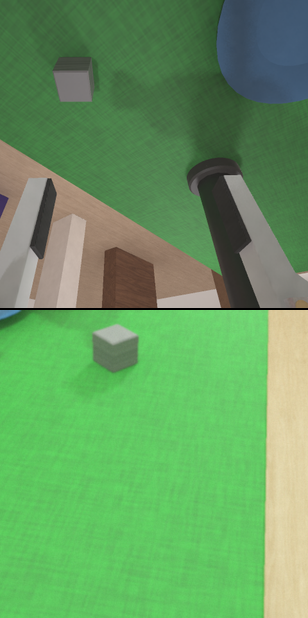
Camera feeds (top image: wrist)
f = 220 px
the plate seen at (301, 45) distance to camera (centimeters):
25
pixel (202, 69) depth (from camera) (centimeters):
26
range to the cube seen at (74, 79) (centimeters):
21
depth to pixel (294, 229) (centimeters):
60
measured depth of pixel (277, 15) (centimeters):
23
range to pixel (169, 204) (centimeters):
47
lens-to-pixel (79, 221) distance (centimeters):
192
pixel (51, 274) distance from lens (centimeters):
160
